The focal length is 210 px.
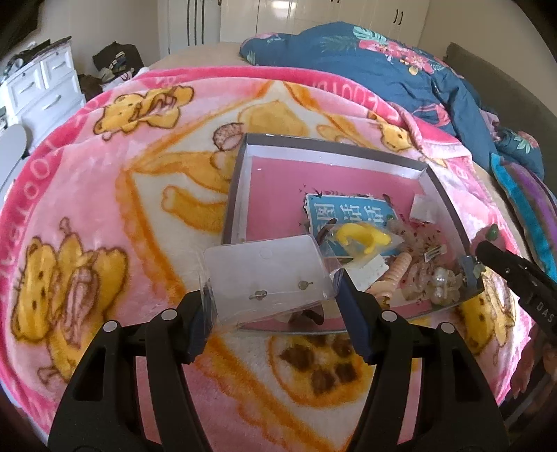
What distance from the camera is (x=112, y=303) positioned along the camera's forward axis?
0.477 ft

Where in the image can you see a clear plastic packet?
(268, 271)

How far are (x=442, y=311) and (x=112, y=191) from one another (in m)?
0.436

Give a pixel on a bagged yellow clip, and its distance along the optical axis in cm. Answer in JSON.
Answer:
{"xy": [359, 238], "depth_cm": 18.2}

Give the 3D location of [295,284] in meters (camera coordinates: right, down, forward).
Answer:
(0.008, 0.032, 0.105)

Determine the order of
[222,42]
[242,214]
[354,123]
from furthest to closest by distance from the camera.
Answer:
1. [222,42]
2. [354,123]
3. [242,214]

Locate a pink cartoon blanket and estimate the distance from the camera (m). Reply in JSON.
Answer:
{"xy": [104, 195], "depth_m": 0.209}

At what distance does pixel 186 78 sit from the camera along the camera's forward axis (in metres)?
0.426

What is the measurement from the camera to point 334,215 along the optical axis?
0.787 feet

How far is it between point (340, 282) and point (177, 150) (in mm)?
280

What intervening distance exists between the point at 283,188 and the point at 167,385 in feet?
0.773

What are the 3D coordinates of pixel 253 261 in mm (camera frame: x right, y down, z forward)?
(-13, 21, 108)

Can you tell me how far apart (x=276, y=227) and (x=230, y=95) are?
0.338 meters

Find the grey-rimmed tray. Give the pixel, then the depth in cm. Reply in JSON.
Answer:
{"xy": [240, 181], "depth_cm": 23.2}

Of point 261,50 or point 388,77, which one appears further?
point 261,50

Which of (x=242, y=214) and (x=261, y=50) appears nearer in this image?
(x=242, y=214)

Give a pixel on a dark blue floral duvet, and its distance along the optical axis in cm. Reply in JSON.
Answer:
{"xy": [383, 66], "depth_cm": 37.9}

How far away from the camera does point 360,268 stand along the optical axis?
164mm

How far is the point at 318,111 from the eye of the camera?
39.1 cm

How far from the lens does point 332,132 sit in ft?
1.165

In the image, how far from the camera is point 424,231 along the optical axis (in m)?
0.219

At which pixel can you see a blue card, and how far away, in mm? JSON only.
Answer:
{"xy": [348, 209], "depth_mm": 248}

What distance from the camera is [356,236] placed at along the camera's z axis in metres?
0.182
